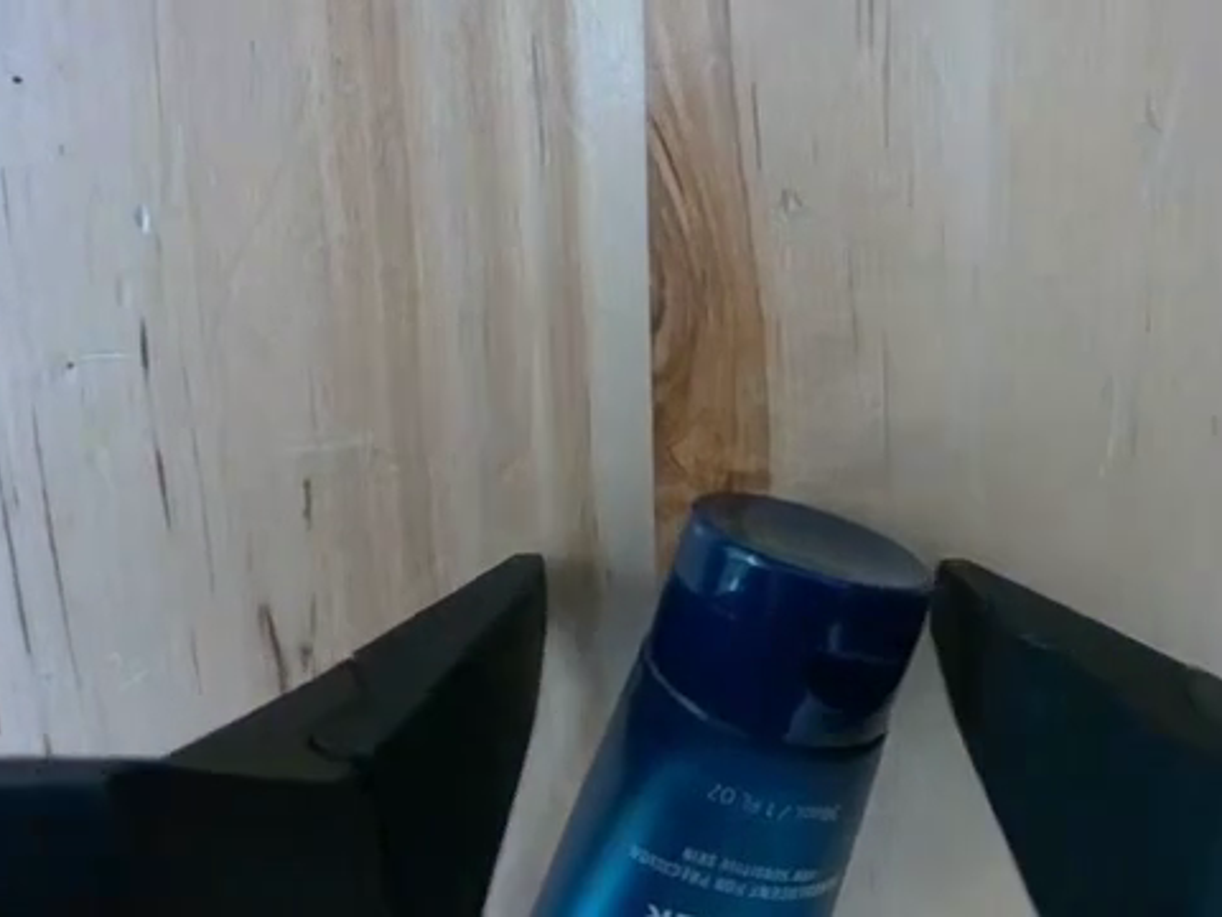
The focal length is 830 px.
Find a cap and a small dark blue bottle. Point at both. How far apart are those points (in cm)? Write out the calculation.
Cap: at (798, 594), depth ~ 8.7 cm
Small dark blue bottle: at (724, 793), depth ~ 9.2 cm
Gap across the image ~ 2.4 cm
Depth gap = 9.2 - 8.7 = 0.5 cm
Straight-line distance = sqrt(gap across the image**2 + depth gap**2) = sqrt(2.4**2 + 0.5**2) = 2.5 cm
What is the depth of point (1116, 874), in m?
0.070
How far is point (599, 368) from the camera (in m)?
0.110
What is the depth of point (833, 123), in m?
0.108
